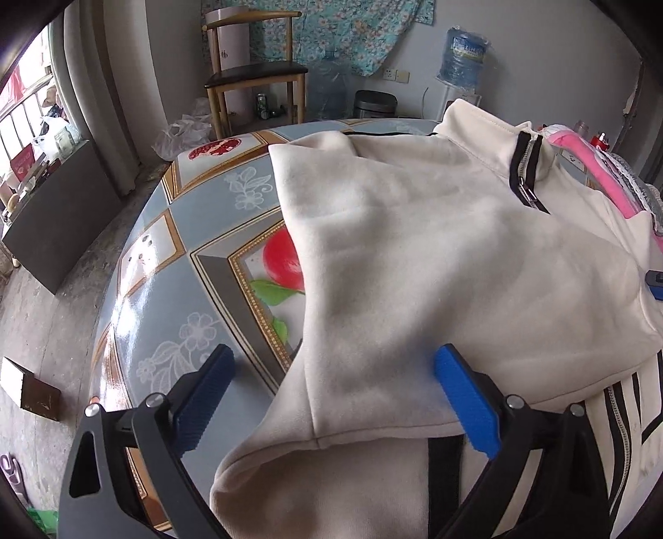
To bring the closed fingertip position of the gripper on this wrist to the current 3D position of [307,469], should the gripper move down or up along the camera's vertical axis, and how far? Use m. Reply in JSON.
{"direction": "down", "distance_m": 0.047}

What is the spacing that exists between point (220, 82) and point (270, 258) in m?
0.987

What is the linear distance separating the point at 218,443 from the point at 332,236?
12.3 cm

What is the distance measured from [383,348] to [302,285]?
0.061 m

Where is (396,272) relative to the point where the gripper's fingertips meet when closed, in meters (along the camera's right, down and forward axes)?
(0.034, -0.038, 0.001)

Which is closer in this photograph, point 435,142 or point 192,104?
point 435,142

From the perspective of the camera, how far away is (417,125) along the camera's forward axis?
11.32 inches

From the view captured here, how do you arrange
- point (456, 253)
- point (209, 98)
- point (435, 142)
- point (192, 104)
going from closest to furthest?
1. point (456, 253)
2. point (435, 142)
3. point (209, 98)
4. point (192, 104)

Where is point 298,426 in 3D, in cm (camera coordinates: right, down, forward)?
(-1.2, 5.5, 8.5)

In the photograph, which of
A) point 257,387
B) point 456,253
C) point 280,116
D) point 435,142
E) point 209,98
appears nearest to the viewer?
point 257,387

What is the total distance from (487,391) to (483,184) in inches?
8.38

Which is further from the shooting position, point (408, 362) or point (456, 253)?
point (456, 253)

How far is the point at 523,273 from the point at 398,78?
1.692 metres

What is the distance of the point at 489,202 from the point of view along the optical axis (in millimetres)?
176

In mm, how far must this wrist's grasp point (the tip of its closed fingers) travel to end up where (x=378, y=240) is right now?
65

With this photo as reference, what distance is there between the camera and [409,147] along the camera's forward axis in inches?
8.52

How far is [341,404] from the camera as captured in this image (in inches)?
3.51

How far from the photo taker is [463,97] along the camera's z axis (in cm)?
108.3

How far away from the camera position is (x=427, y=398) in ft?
0.313

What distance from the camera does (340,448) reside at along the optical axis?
0.092m

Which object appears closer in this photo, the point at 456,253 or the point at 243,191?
the point at 456,253

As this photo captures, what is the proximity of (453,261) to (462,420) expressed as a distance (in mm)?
88

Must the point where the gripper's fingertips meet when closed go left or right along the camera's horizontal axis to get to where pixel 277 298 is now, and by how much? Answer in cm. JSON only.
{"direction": "left", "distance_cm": 3.0}

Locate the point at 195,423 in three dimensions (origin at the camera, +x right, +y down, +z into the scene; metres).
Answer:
(-0.047, 0.050, 0.069)

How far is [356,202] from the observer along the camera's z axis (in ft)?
0.519

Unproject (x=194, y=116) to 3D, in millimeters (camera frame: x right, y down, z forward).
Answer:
(-722, -861, 1004)

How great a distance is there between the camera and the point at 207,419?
0.256 feet
